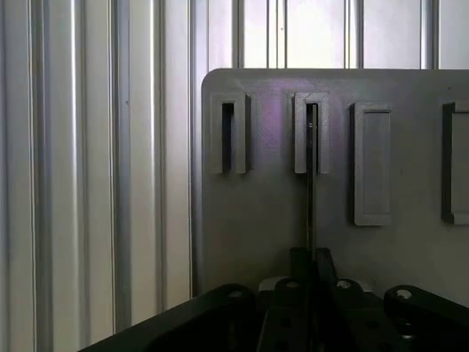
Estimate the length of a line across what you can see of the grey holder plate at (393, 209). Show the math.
True size ≈ 11.0 cm
Edges: (381, 291), (384, 70)
Size in pixels = √((384 - 381)² + (291 - 70)²) = 221 px
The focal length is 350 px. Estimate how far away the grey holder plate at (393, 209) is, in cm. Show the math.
Depth = focal length × true size / size in pixels = 350 × 11.0 / 221 = 17.4 cm
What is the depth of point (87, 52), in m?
0.177
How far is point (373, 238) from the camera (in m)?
0.172
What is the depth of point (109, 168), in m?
0.178
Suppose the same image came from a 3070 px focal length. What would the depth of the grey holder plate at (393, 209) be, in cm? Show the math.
Depth = focal length × true size / size in pixels = 3070 × 11.0 / 221 = 152.8 cm
